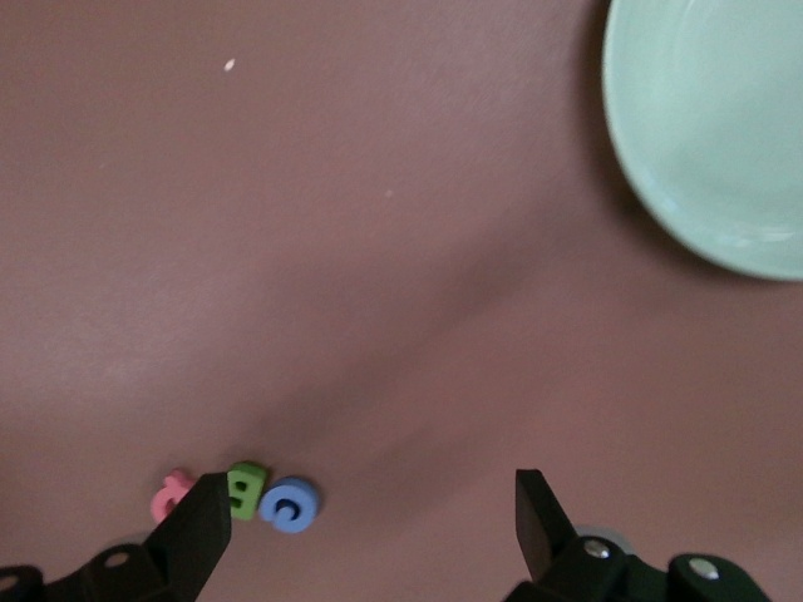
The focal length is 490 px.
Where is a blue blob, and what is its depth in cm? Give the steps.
Pixel: (291, 502)
Edges: (270, 489), (313, 521)
Size in the image = sqrt((313 - 270)**2 + (521 - 489)**2) = 54 px
Actual size ~ 3.2 cm
Distance = focal length * actual size / size in the image = 490 * 3.2 / 54 = 29.0 cm
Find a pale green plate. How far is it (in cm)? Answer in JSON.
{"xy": [704, 74], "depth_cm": 22.2}
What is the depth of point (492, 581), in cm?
29.6
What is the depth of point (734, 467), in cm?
27.2
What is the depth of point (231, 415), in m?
0.275
